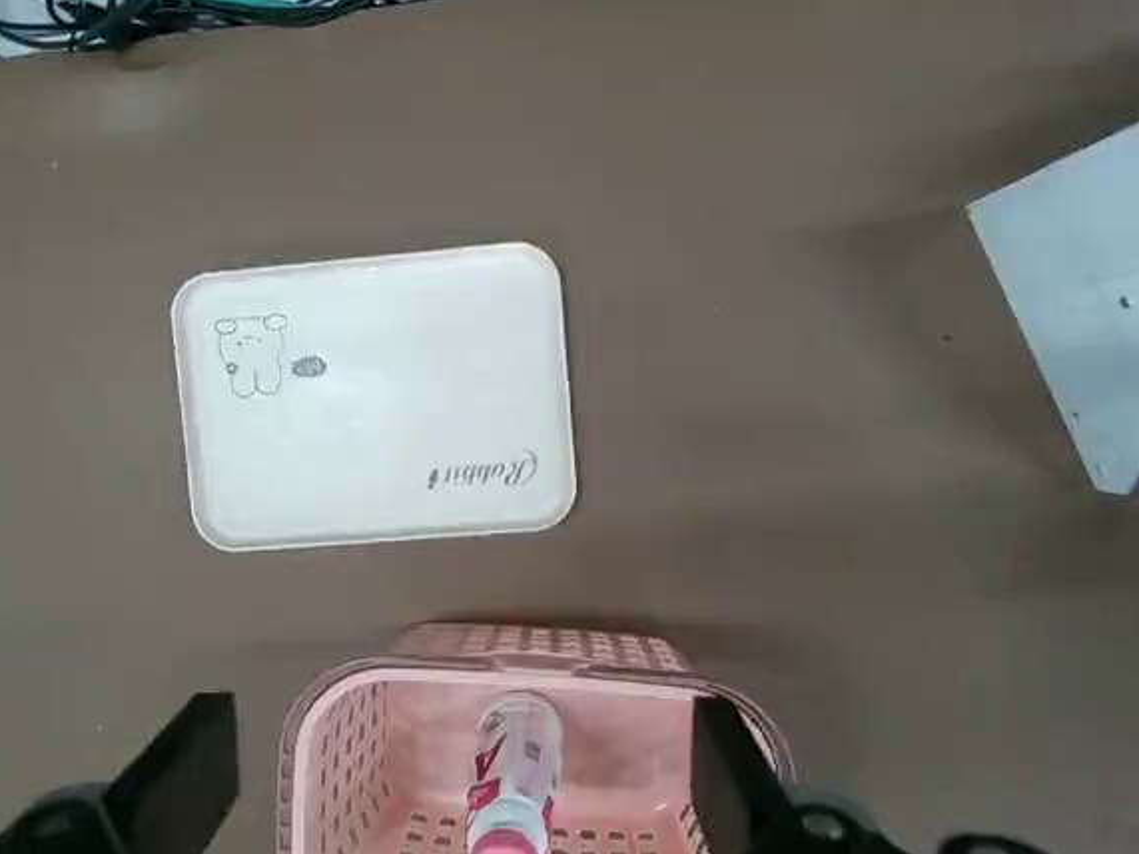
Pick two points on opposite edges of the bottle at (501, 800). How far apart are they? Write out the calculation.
Physical span ≈ 5.3 cm
Edge pixels: (467, 795), (552, 808)
Span in the image = √((552 − 467)² + (808 − 795)²) = 86 px
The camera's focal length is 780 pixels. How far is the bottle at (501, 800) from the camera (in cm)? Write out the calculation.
Distance = focal length × physical span / span in the image = 780 × 5.3 / 86 = 48.1 cm
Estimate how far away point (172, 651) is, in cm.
64.0
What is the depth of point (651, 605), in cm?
61.0
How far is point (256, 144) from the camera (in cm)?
60.8
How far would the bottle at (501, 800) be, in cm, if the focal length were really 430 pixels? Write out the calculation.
Distance = focal length × physical span / span in the image = 430 × 5.3 / 86 = 26.5 cm
